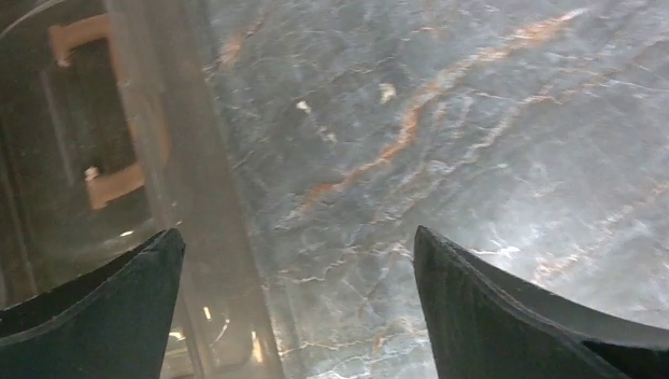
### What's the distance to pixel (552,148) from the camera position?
About 234 millimetres

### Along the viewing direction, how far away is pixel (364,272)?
About 256 millimetres

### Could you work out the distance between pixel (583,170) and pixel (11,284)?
About 363 millimetres

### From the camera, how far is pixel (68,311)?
About 78 millimetres

